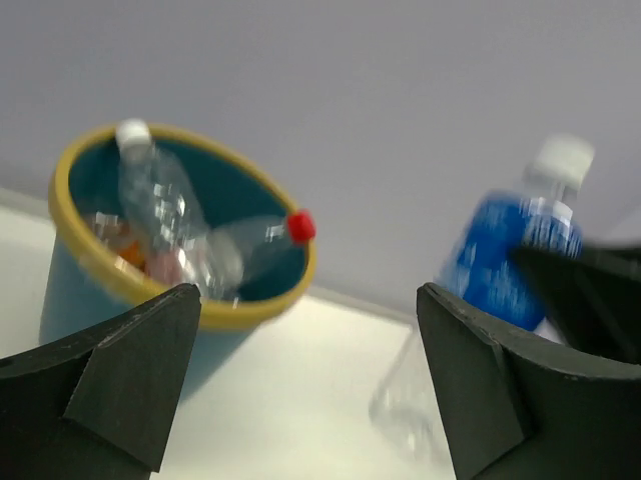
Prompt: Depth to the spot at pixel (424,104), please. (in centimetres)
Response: 60.9 cm

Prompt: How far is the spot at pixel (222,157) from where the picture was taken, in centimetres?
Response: 46.1 cm

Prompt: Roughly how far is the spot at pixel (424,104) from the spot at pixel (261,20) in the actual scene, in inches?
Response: 10.7 in

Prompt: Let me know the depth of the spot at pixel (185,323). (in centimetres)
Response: 13.5 cm

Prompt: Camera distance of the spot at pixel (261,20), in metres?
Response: 0.493 m

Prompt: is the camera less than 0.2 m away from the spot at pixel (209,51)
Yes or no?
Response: no

